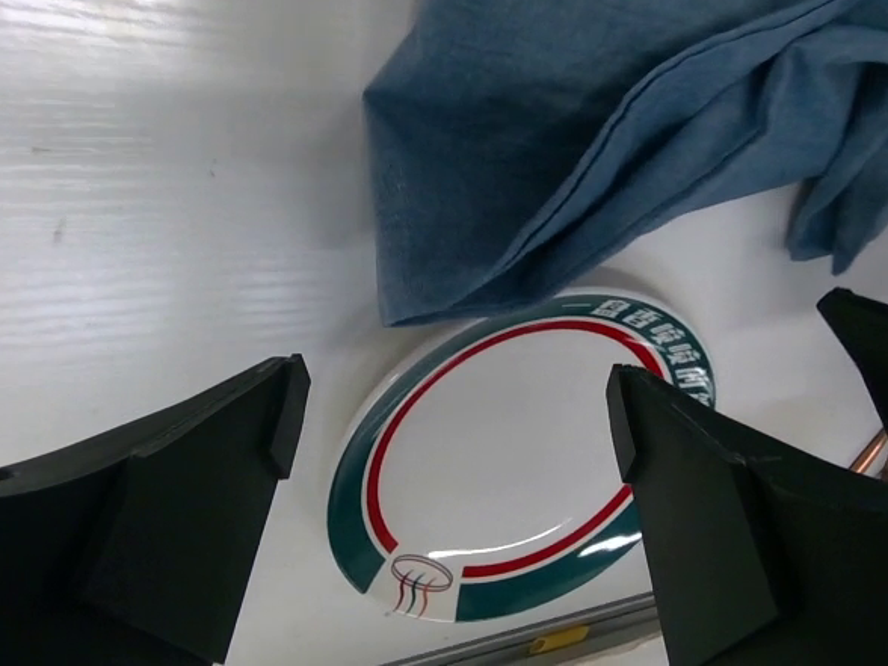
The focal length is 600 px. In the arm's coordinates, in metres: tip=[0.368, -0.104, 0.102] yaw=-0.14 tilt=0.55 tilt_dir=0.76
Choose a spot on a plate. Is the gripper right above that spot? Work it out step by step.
Plate: at (482, 503)
Spot straight below the gripper: (394, 281)
Offset right in the picture ≈ 0.047 m
Offset up in the picture ≈ -0.146 m
Picture right, in the arm's axes = (cos(yaw), sin(yaw)) = (cos(-0.14), sin(-0.14)) = (0.990, -0.140)
Picture up, in the arm's axes = (-sin(yaw), cos(yaw)) = (0.140, 0.990)
Move = offset right × picture right + offset up × picture up = 0.047 × (0.990, -0.140) + (-0.146) × (0.140, 0.990) = (0.026, -0.151) m
Goal = tip + move = (0.368, -0.104) + (0.026, -0.151) = (0.394, -0.255) m
Distance to move = √(0.026² + (-0.151)²) = 0.153 m
Lined up (within 0.02 m)? 0.153 ≥ 0.02, so no
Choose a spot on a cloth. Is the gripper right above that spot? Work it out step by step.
Cloth: at (583, 92)
Spot straight below the gripper: (394, 281)
Offset right in the picture ≈ 0.078 m
Offset up in the picture ≈ 0.057 m
Picture right, in the arm's axes = (cos(yaw), sin(yaw)) = (cos(-0.14), sin(-0.14)) = (0.990, -0.140)
Picture up, in the arm's axes = (-sin(yaw), cos(yaw)) = (0.140, 0.990)
Move = offset right × picture right + offset up × picture up = 0.078 × (0.990, -0.140) + 0.057 × (0.140, 0.990) = (0.085, 0.046) m
Goal = tip + move = (0.368, -0.104) + (0.085, 0.046) = (0.453, -0.058) m
Distance to move = √(0.085² + 0.046²) = 0.097 m
Lined up (within 0.02 m)? 0.097 ≥ 0.02, so no
